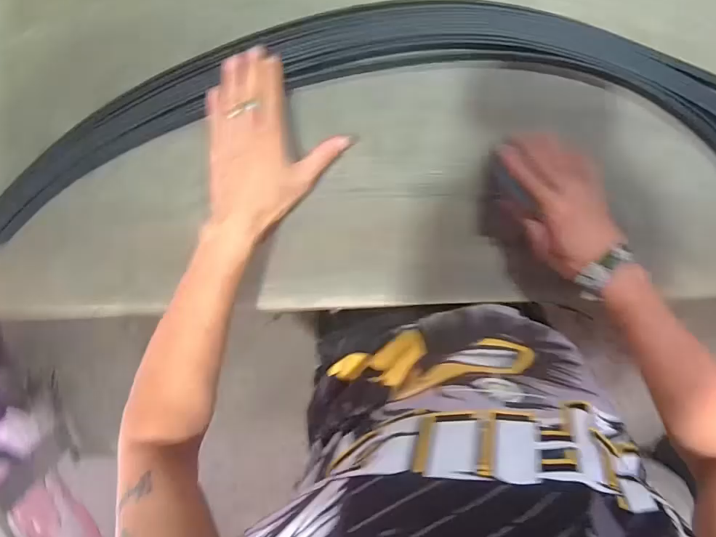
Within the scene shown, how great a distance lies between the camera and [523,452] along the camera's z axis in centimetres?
21.6

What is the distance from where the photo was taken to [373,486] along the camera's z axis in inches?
8.31

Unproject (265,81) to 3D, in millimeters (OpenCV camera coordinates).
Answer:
(-98, -182, 410)

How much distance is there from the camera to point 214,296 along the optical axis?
386 mm

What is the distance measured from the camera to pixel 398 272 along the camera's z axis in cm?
50.4

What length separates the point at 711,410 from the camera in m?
0.273

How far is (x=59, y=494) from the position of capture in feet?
5.206

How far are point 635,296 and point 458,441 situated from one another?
23.3 cm

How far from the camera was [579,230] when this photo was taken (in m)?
0.375

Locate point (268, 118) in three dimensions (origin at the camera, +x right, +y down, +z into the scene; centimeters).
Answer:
(-9.0, -14.3, 40.8)

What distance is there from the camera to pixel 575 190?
398mm

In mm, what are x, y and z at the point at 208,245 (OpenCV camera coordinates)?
(-138, -21, 395)

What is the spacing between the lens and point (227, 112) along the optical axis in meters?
0.413
